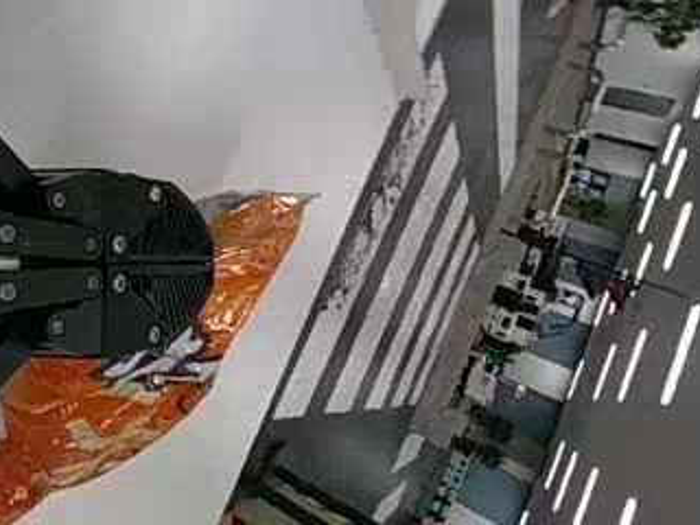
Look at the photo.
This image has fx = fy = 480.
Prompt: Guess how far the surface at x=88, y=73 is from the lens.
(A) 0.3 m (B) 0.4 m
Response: (A)

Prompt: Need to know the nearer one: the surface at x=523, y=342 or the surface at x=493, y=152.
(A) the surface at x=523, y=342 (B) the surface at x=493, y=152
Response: (B)

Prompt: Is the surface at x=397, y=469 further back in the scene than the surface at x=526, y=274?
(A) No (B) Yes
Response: (A)

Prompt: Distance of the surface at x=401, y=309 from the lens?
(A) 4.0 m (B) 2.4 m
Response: (A)

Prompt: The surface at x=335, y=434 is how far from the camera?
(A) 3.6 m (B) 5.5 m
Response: (A)

